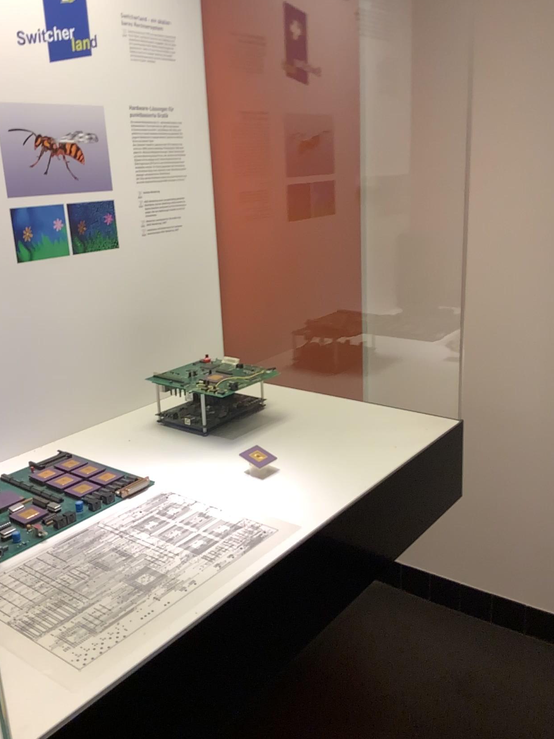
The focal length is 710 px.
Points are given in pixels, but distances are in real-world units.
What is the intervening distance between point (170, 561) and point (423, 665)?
1.35 meters

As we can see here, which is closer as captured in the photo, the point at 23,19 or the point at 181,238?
the point at 23,19

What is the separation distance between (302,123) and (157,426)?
91cm

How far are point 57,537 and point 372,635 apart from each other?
149 centimetres

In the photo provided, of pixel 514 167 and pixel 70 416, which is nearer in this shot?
pixel 70 416

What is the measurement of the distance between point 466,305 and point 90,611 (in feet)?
4.74

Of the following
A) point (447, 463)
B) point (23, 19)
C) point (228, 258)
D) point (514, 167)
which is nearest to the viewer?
point (23, 19)

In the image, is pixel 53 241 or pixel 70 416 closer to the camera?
pixel 53 241

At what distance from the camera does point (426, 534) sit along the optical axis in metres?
2.22

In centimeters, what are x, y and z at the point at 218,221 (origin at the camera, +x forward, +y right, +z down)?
(158, -13, -33)

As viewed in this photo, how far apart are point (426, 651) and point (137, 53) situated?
5.60ft

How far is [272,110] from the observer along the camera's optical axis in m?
1.69

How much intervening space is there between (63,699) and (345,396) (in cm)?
97

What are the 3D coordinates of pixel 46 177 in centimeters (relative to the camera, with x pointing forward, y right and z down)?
(120, -39, -32)

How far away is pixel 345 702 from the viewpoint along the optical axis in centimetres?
186

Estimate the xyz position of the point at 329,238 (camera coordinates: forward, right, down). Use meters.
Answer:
(1.96, 0.14, -0.36)

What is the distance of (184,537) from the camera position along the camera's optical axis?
3.07 feet

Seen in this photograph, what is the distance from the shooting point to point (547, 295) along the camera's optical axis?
181 cm

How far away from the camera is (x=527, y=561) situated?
2045 millimetres

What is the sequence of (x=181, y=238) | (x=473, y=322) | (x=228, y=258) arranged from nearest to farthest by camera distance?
(x=181, y=238) → (x=228, y=258) → (x=473, y=322)

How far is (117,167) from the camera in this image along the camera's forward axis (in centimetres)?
121

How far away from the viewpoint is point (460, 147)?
1137mm

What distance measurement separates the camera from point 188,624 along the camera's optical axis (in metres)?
0.77
